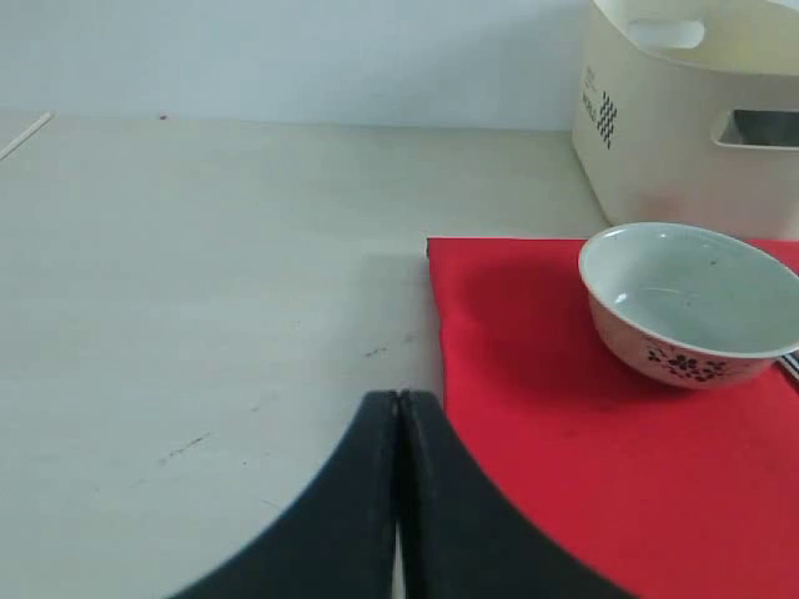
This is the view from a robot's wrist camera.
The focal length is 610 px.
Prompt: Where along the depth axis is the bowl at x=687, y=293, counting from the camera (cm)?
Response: 39.4

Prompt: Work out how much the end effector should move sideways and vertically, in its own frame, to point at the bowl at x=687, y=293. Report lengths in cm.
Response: 18.3 to the right, 8.0 down

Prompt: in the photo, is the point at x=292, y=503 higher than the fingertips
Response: no

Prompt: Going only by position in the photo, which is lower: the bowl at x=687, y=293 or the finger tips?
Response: the finger tips

